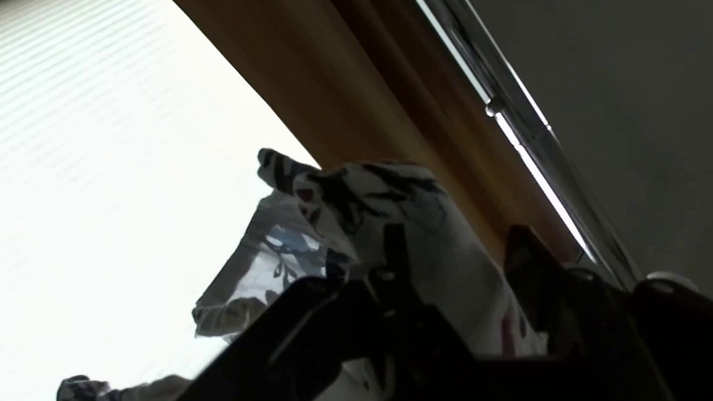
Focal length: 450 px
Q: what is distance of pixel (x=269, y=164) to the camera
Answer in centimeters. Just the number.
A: 21.5
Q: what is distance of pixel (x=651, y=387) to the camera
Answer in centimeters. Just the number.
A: 7.5
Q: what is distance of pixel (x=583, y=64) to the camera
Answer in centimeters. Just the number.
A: 140.7
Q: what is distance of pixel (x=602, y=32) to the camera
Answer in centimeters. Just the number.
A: 131.5
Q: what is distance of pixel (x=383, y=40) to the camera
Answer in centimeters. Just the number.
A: 100.5
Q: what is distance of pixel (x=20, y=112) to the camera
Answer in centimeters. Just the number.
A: 86.2
